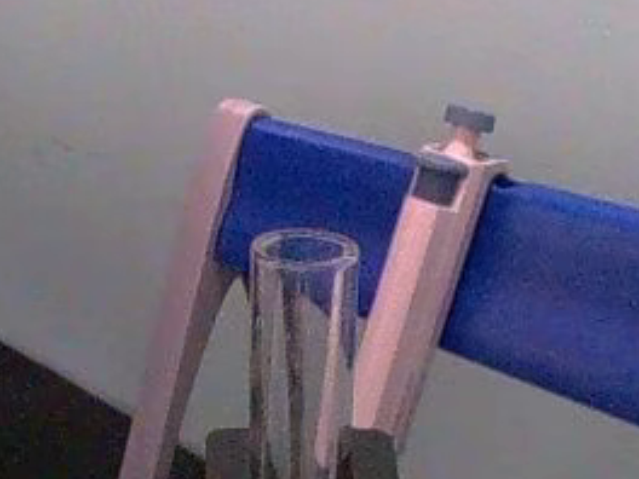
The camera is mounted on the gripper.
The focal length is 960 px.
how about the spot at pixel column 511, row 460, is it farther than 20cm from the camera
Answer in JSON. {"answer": true}
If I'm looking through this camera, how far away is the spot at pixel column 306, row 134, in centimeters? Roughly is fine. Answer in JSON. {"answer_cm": 41}
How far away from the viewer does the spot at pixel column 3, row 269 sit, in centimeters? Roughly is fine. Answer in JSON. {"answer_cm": 77}
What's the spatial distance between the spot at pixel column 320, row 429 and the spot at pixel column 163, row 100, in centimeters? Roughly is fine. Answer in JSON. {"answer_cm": 49}
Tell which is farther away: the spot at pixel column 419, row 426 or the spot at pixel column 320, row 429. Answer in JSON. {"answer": "spot at pixel column 419, row 426"}
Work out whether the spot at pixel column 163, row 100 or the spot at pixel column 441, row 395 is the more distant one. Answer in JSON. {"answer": "spot at pixel column 163, row 100"}
